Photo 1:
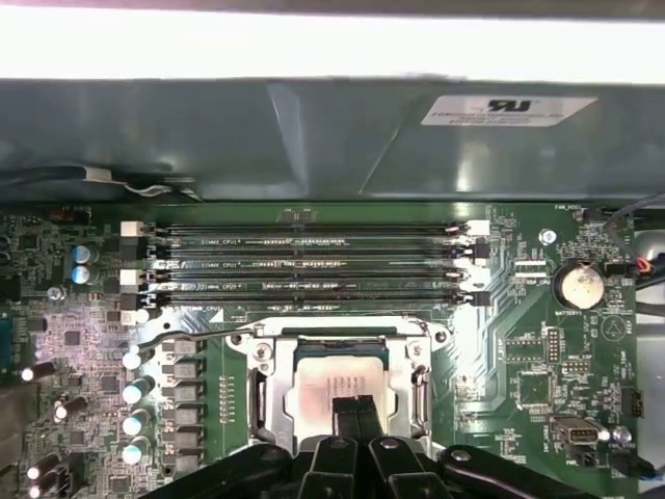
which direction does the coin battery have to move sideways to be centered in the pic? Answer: left
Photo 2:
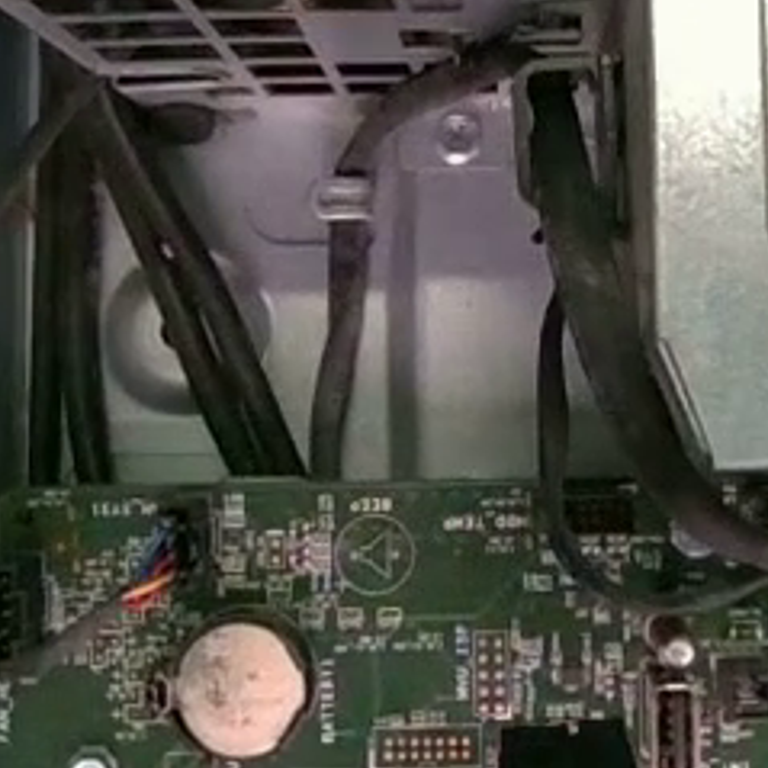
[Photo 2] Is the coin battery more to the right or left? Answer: left
